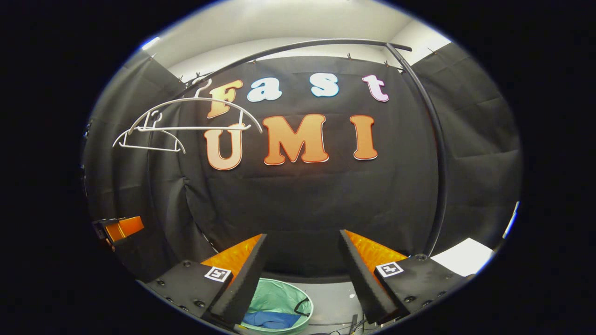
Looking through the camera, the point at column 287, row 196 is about 35.1 inches away.
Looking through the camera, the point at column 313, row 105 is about 34.7 inches away.
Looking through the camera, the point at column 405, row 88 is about 33.4 inches away.
